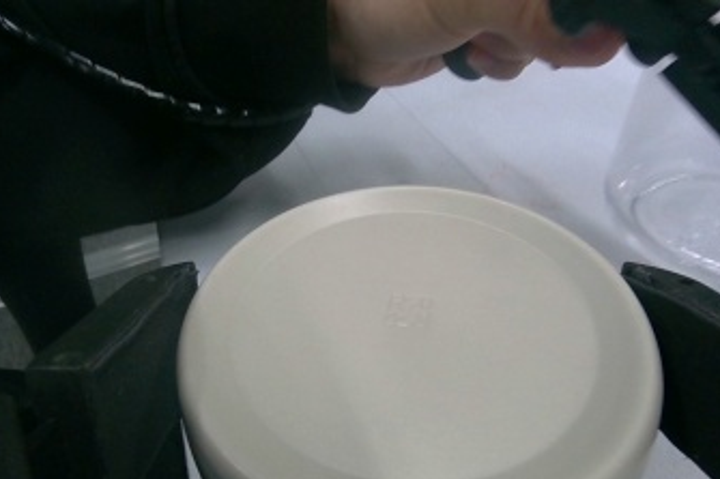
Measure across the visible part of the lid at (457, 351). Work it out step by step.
Actual size ≈ 7.4 cm
Opposite edges: (181, 351), (656, 351)
Size in the image = 656 - 181 = 475 px
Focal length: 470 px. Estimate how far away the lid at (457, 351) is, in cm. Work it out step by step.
Distance from the camera = focal length * actual size / size in the image = 470 * 7.4 / 475 = 7.3 cm
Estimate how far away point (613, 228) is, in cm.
26.1
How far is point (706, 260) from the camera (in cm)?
23.9
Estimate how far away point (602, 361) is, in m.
0.07
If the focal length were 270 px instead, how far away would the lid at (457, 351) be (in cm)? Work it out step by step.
Distance from the camera = focal length * actual size / size in the image = 270 * 7.4 / 475 = 4.2 cm
